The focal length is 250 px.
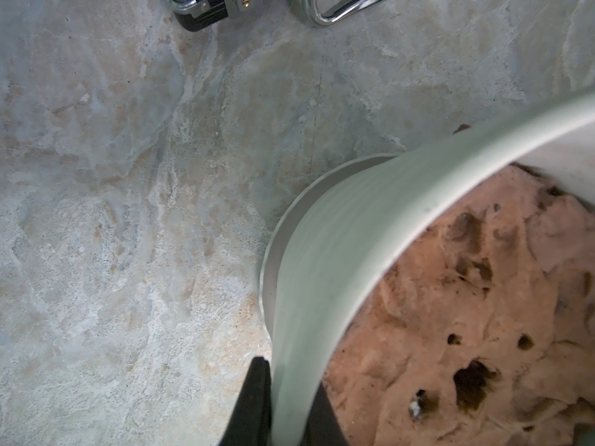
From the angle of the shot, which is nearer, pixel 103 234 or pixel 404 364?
pixel 404 364

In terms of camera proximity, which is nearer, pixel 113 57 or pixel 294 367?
pixel 294 367

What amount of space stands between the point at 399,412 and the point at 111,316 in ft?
0.800

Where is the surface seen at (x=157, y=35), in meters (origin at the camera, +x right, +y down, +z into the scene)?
(-0.116, -0.146, 0.202)

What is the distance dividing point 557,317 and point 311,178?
0.165 meters

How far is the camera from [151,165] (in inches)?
8.31

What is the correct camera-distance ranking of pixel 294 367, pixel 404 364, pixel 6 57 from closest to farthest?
pixel 294 367
pixel 404 364
pixel 6 57

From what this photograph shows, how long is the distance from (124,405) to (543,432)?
31.0 centimetres

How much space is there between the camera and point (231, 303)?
0.749 ft

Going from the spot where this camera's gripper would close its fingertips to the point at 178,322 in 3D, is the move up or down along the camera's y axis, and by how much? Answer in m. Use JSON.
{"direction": "down", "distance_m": 0.035}

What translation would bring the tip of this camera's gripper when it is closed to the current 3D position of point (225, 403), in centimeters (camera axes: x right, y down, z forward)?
(-6.5, 11.3, 14.3)

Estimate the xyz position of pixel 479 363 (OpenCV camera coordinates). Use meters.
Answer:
(0.082, 0.059, 0.117)

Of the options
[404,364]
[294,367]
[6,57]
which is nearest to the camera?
[294,367]

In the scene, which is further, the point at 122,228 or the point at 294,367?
the point at 122,228

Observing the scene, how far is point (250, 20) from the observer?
20.6cm

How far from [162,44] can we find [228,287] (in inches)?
7.97

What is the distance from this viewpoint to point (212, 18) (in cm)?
19.1

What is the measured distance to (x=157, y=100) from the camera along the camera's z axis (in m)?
0.206

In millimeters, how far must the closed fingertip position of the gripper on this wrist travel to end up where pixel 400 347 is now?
52

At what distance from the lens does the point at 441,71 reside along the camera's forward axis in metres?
0.221

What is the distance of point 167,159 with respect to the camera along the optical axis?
0.694ft

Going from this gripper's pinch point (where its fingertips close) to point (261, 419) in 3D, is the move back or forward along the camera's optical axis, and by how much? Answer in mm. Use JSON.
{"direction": "back", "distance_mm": 30}

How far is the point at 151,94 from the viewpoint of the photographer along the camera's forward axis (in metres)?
0.206

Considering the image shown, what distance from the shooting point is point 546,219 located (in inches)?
4.32

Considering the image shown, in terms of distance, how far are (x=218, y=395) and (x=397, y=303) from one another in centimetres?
21.4

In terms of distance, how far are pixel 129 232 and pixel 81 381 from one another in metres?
0.146

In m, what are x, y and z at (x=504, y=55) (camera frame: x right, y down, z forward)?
(0.174, -0.133, 0.224)
